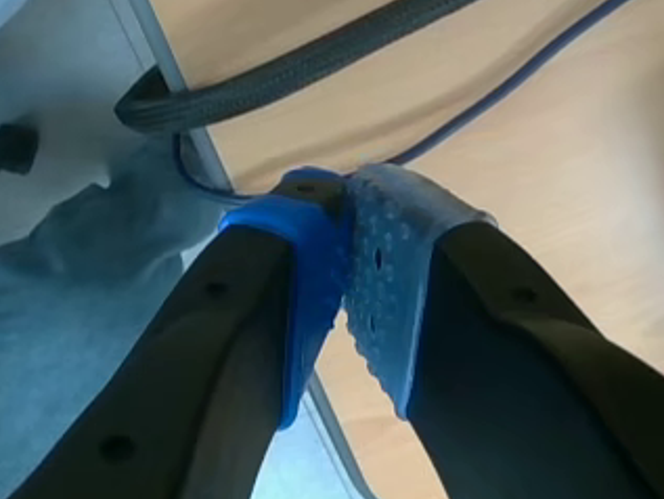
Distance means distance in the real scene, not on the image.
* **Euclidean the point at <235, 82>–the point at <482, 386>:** 25.1 cm
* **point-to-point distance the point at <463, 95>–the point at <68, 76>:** 85.2 cm
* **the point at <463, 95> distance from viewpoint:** 36.2 cm
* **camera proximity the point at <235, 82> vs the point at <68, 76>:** the point at <235, 82>
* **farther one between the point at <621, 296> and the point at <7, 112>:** the point at <7, 112>
